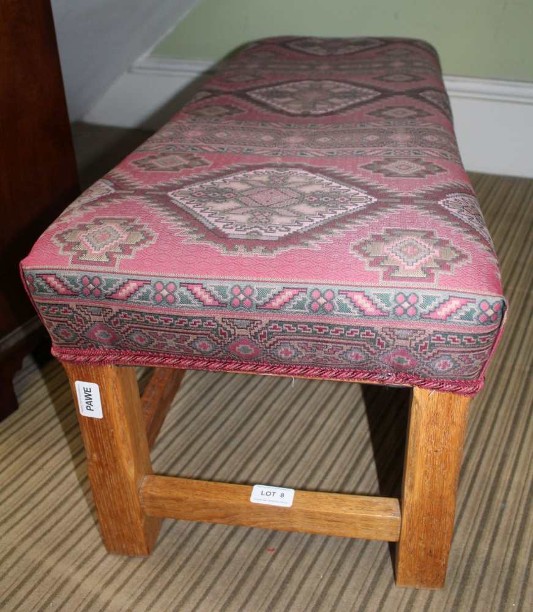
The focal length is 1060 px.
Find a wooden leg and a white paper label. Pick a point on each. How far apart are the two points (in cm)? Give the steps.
Wooden leg: at (431, 488), depth: about 102.3 cm
White paper label: at (272, 496), depth: about 106.8 cm
Offset across the image: about 15.4 cm
Depth offset = 106.8 - 102.3 = 4.5 cm
Total distance = sqrt(offset across the image^2 + depth offset^2) = sqrt(15.4^2 + 4.5^2) = 16.0 cm
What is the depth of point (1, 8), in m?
1.231
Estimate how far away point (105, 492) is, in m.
1.096
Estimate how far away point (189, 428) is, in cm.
133.0
